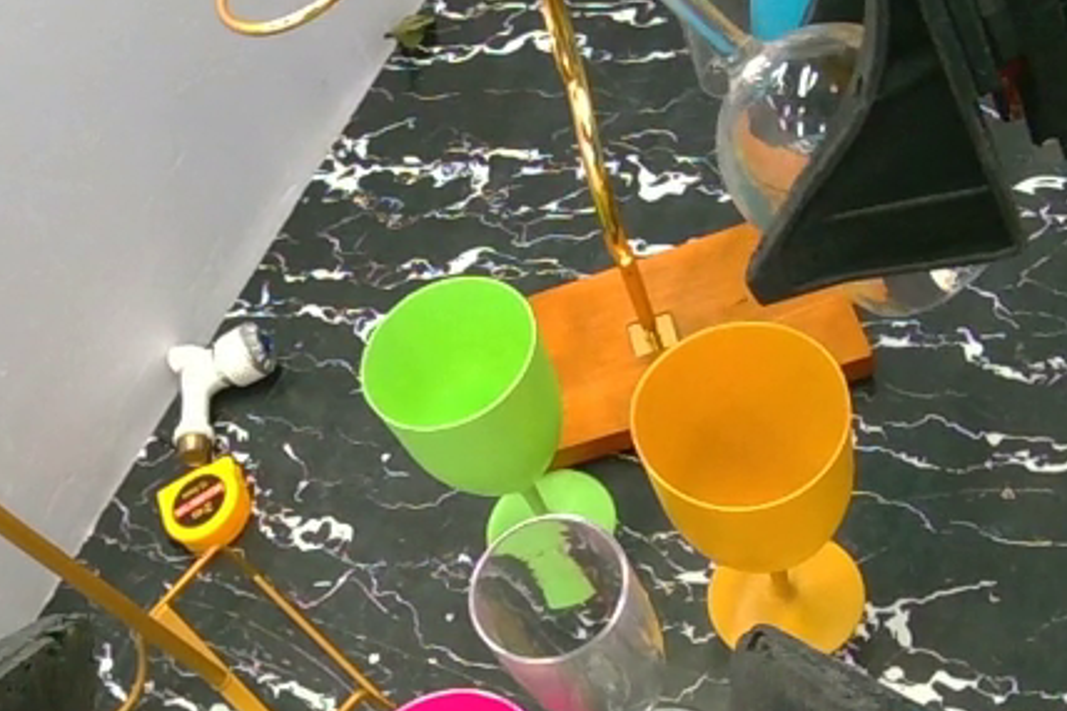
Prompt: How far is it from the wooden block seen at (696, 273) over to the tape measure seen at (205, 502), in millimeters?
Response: 335 mm

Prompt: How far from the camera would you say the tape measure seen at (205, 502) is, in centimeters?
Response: 69.6 cm

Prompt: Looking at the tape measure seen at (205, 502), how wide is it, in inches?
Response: 2.4 in

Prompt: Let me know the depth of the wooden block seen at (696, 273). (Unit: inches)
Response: 24.9 in

